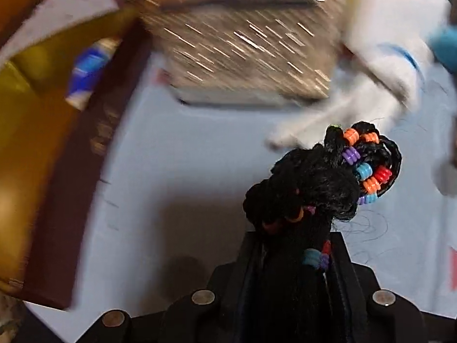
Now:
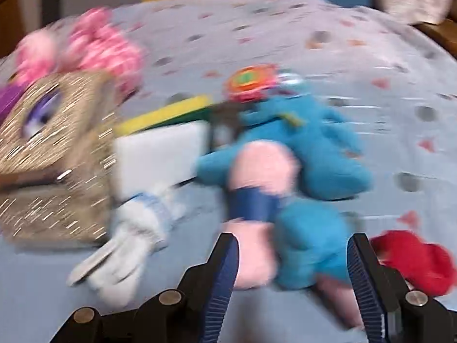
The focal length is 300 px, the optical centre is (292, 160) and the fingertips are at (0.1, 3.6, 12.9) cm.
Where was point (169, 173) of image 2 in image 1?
[412, 35]
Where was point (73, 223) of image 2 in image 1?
[294, 65]
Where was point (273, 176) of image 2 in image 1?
out of view
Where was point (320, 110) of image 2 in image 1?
out of view
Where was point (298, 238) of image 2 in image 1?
out of view
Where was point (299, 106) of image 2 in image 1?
out of view
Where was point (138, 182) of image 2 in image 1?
[385, 33]
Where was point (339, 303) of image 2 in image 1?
out of view
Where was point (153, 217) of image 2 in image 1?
[408, 71]
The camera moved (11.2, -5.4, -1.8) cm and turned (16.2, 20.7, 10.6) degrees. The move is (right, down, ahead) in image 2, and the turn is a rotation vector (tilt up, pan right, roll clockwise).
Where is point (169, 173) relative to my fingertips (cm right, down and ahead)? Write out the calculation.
Same point in image 1: (412, 35)
Lens distortion: too large to triangulate
Depth by eye ~ 26.6 cm
Right of the camera ~ -11.6 cm
Down from the camera ~ 1.2 cm
From the fingertips = (right, down, depth) - fingertips = (-11.6, 1.2, 26.6) - (0.1, 3.6, 12.9) = (-11.7, -2.4, 13.7) cm
Between the fingers? no
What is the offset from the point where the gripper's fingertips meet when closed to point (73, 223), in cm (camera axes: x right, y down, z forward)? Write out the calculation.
Same point in image 1: (294, 65)
Lens distortion: too large to triangulate
Depth by eye ~ 19.3 cm
Right of the camera ~ -17.9 cm
Down from the camera ~ 5.1 cm
From the fingertips = (right, down, depth) - fingertips = (-17.9, 5.1, 19.3) - (0.1, 3.6, 12.9) = (-18.0, 1.5, 6.4) cm
Between the fingers? no
